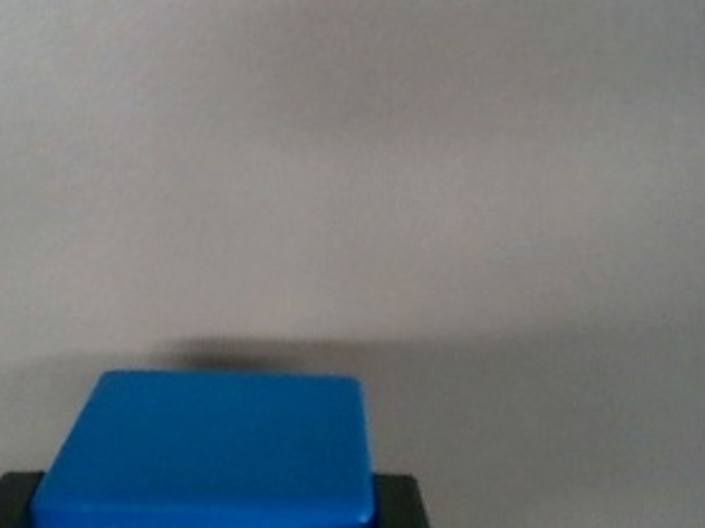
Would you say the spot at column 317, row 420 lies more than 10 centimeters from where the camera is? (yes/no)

Yes

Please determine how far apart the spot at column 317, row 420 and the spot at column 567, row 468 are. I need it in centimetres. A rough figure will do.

7

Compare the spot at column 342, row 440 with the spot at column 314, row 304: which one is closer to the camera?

spot at column 342, row 440

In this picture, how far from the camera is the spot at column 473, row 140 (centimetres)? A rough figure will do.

19

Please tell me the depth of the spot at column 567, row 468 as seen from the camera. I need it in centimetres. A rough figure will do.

21

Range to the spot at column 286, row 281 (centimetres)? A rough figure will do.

20

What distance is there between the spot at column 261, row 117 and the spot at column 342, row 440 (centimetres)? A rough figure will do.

7

